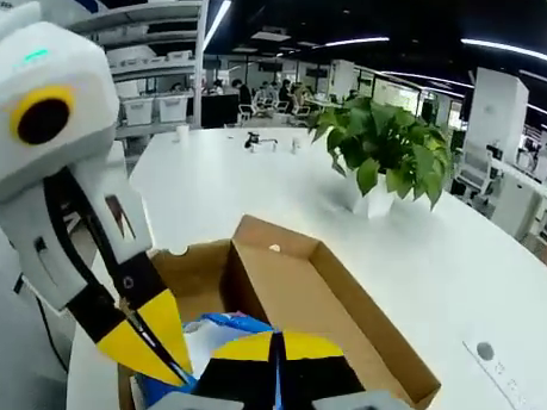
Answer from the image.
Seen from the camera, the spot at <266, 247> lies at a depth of 0.37 metres.
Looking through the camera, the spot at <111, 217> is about 0.10 metres away.
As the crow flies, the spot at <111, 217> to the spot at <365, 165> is 0.46 metres.
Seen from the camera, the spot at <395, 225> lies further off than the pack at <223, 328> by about 0.44 metres.
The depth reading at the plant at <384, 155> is 0.50 metres.
